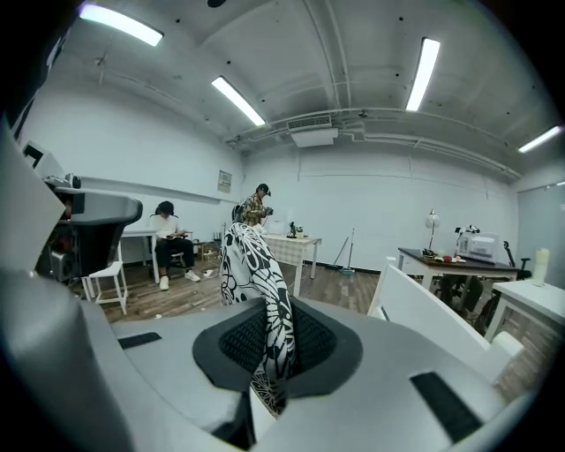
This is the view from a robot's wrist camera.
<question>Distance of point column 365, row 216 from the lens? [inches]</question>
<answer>102.2 in.</answer>
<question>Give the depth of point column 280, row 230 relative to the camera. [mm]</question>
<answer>Looks like 2145 mm.</answer>
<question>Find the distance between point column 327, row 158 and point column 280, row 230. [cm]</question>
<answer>Roughly 222.6 cm.</answer>
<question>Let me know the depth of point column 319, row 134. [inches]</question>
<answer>About 94.6 in.</answer>
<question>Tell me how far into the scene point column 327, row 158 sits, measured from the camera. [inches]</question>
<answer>Close to 114.2 in.</answer>
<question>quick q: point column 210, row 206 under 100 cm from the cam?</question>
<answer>Nope</answer>
